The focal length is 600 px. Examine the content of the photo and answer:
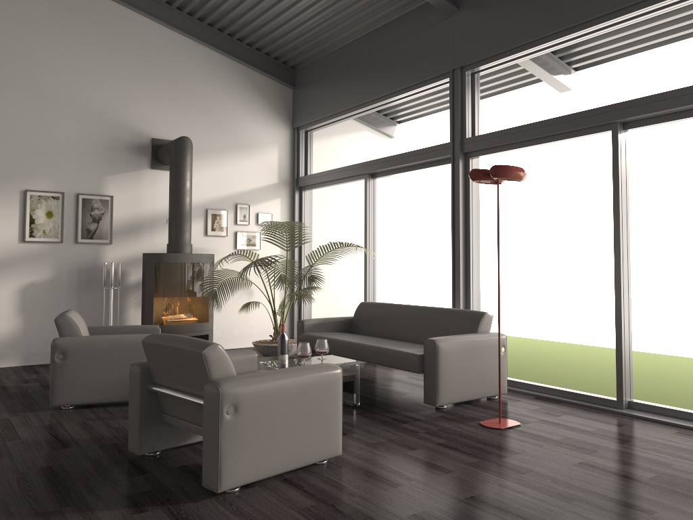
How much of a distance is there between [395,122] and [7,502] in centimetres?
789

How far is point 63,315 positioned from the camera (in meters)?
4.69

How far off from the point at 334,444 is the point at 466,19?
171 inches

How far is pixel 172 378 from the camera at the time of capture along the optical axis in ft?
10.6

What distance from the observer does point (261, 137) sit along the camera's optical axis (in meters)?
8.33

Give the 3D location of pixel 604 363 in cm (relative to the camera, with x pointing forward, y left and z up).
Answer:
(686, -295, -145)

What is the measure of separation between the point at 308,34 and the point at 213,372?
18.4 ft

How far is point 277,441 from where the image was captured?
3039 mm

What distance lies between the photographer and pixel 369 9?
672 centimetres

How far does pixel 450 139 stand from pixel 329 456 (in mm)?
3714

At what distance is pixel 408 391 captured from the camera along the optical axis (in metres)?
5.28

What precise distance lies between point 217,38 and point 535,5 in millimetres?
4412

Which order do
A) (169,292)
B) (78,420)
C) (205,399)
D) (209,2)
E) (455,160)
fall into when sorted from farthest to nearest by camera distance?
(209,2)
(169,292)
(455,160)
(78,420)
(205,399)

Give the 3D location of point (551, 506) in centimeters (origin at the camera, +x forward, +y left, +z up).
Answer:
(274, -94, -123)

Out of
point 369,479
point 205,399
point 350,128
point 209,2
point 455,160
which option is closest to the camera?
point 205,399

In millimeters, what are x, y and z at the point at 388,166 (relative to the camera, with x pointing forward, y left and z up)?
(6867, -477, 800)

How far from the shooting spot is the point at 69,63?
273 inches

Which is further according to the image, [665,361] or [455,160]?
[665,361]

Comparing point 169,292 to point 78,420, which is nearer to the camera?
point 78,420

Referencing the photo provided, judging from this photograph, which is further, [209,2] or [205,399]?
[209,2]

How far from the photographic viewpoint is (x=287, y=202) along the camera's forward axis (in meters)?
8.53

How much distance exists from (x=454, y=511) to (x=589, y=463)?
43.3 inches

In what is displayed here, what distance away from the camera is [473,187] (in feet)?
19.4
